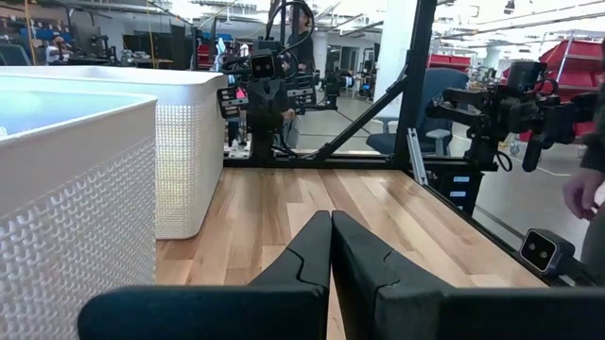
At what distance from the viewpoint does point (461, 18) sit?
4.708 meters

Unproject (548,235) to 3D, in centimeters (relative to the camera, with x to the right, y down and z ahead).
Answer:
(31.9, 8.2, 39.6)

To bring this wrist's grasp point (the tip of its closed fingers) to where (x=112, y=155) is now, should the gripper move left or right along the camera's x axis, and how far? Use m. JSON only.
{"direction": "left", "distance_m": 0.125}

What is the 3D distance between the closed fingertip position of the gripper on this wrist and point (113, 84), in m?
0.345

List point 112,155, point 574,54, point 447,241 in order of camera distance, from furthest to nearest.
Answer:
point 574,54, point 447,241, point 112,155

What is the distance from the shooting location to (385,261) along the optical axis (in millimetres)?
68

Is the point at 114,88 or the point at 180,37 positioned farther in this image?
the point at 180,37

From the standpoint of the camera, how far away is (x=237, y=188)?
63.4 centimetres

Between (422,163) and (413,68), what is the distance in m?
0.230

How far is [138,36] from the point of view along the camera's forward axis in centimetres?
456.1

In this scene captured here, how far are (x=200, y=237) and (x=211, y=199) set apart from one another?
131mm

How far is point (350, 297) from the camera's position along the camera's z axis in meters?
0.079

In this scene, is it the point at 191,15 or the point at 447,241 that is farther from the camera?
the point at 191,15

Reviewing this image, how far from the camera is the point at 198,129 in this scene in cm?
39.5

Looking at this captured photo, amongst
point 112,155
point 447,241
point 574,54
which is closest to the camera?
point 112,155

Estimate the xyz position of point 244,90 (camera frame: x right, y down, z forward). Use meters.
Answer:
(-0.112, -0.154, 0.568)

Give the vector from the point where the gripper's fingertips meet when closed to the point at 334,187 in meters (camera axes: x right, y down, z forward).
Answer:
(0.055, 0.012, 0.562)

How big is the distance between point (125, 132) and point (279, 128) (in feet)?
1.861

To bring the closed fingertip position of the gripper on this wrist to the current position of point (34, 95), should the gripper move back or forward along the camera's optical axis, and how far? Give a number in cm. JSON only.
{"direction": "forward", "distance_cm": 10.3}

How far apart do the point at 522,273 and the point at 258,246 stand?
14.26 inches

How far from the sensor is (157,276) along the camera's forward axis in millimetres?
365

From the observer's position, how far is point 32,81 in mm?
327

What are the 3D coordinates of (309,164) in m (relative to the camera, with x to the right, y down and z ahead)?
(0.013, -0.021, 0.786)

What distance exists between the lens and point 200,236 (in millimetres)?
453

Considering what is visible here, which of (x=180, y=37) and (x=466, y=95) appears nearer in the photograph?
(x=466, y=95)

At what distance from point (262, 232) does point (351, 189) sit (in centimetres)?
26.1

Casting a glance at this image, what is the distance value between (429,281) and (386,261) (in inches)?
0.42
